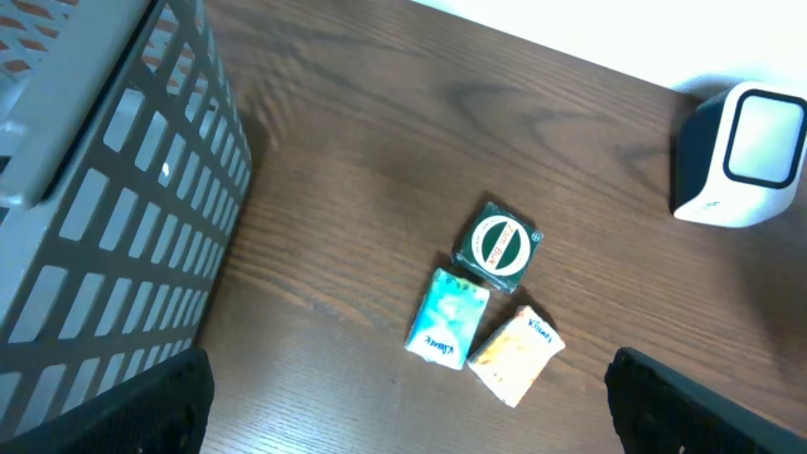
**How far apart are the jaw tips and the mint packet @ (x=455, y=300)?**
10.4 inches.

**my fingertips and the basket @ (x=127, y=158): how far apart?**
5.8 inches.

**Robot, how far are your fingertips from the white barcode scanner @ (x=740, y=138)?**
16.9 inches.

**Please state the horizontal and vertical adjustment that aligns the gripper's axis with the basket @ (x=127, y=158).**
Left 4.4 inches, up 1.0 inches.

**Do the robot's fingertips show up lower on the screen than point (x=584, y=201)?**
Yes.

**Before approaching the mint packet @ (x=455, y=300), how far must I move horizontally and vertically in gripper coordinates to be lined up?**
Right 1.7 inches, down 5.6 inches.

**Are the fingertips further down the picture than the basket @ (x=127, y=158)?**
Yes.

